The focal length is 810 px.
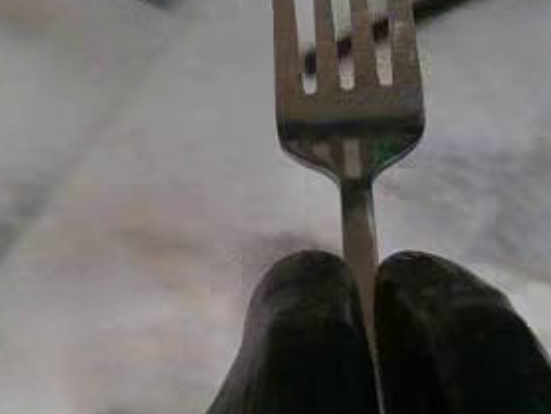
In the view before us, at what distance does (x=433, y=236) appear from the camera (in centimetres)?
66.5

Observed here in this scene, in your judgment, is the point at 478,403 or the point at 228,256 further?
the point at 228,256

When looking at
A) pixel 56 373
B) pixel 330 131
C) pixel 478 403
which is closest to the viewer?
pixel 478 403

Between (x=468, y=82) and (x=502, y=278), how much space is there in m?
0.168

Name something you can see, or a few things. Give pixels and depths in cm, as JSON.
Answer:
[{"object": "fork", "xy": [351, 125], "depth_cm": 12.3}]

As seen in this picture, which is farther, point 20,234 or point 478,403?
point 20,234

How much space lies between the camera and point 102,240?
2.077 ft

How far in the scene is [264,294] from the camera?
87 millimetres

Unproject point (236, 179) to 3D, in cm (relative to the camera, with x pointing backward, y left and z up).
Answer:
(-65.3, 3.2, 2.2)

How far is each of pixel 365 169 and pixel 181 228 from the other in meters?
0.528

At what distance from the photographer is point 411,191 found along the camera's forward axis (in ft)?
2.194

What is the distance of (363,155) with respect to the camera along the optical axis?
0.401 ft

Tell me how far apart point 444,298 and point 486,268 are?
608 millimetres

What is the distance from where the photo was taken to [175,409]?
0.617 metres

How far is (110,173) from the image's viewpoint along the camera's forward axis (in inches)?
25.31

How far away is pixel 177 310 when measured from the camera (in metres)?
0.630

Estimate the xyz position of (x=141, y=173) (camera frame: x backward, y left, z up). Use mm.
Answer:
(-646, 109, 27)

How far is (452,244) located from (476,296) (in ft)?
1.969
